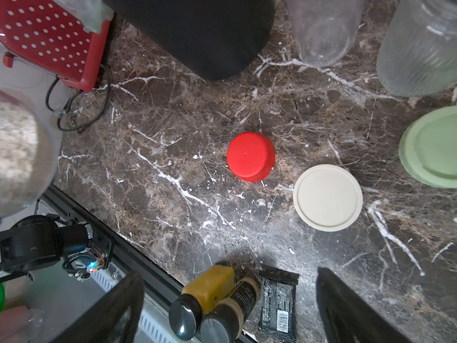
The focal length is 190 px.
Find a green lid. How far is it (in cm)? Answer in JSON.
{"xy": [454, 147], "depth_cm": 20.1}
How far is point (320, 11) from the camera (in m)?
0.18
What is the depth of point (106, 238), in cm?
44.4
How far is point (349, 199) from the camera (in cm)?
23.4
